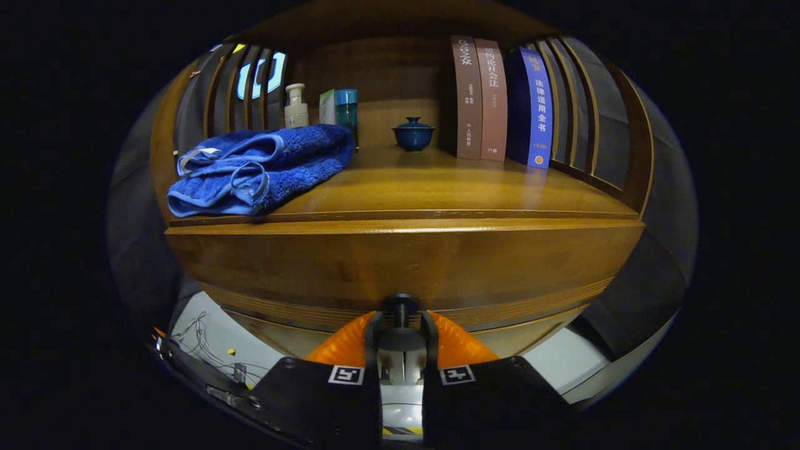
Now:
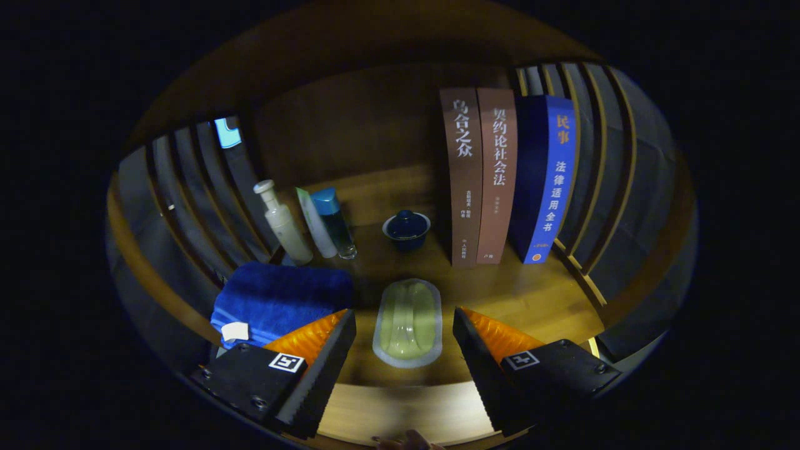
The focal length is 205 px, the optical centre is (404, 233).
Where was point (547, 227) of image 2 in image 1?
[542, 128]
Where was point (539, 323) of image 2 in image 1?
[561, 189]
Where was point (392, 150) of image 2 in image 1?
[408, 87]
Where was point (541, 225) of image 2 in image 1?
[536, 125]
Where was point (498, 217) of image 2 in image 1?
[496, 111]
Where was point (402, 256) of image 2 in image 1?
[406, 155]
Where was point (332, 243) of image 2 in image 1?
hidden
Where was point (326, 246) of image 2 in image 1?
hidden
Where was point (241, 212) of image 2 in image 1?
[263, 111]
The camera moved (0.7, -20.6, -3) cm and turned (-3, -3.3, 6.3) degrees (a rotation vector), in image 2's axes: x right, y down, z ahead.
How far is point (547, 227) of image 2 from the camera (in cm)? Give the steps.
In image 1: (542, 128)
Lens distortion: too large to triangulate
Depth by eye ≈ 22.4 cm
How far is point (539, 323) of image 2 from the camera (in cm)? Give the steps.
In image 1: (561, 189)
Lens distortion: too large to triangulate
Depth by eye ≈ 18.4 cm
